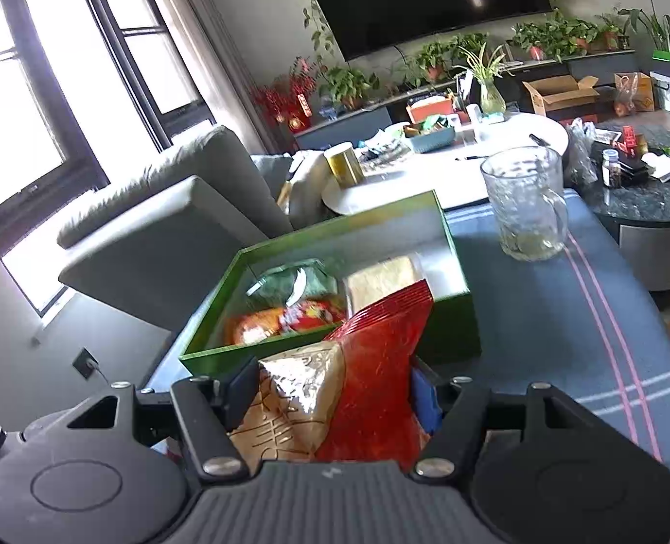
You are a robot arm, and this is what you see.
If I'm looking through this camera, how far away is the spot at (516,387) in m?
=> 0.226 metres
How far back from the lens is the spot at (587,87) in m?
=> 1.558 metres
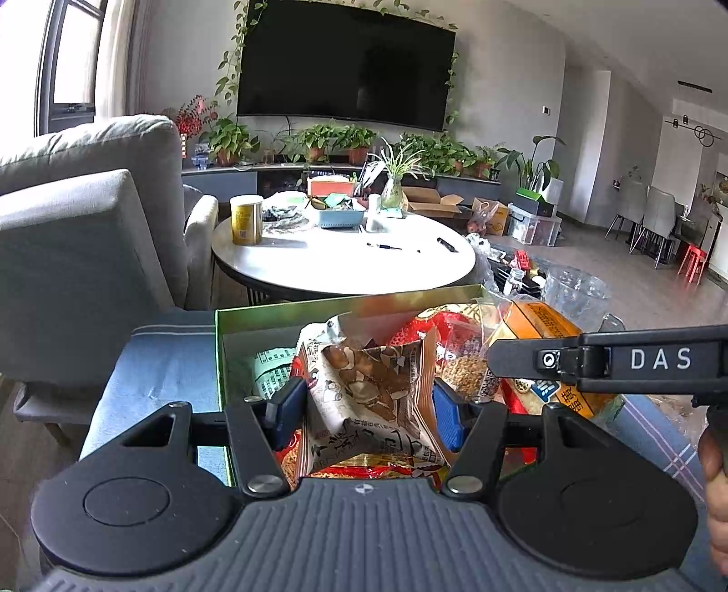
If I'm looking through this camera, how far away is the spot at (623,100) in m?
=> 2.749 metres
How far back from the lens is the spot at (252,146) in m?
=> 1.977 metres
